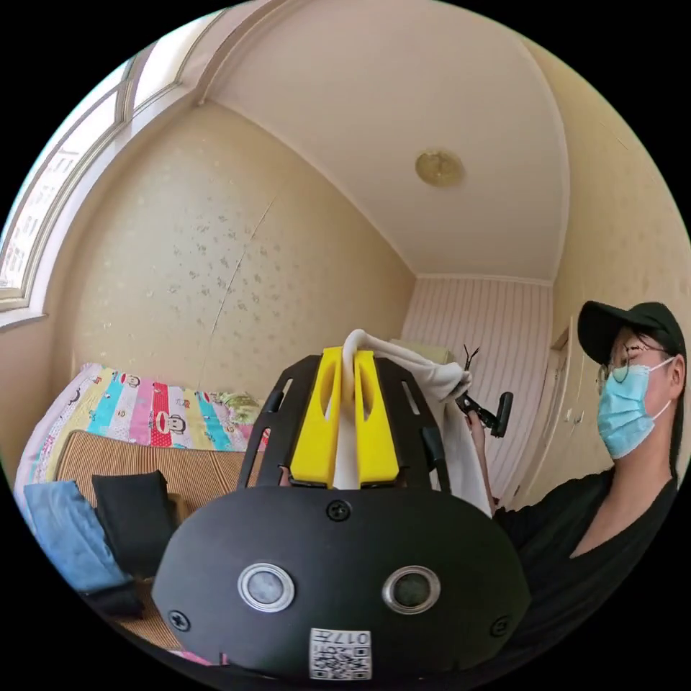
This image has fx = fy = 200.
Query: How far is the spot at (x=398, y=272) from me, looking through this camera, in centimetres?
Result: 277.3cm, roughly.
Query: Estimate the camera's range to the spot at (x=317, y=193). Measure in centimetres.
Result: Estimated at 172.4cm.
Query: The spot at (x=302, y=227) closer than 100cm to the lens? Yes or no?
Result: no
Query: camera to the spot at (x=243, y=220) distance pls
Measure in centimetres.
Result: 135.7cm.
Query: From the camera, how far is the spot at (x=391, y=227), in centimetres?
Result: I'd estimate 221.9cm.
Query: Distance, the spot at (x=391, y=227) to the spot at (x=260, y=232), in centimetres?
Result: Somewhere around 157.4cm.
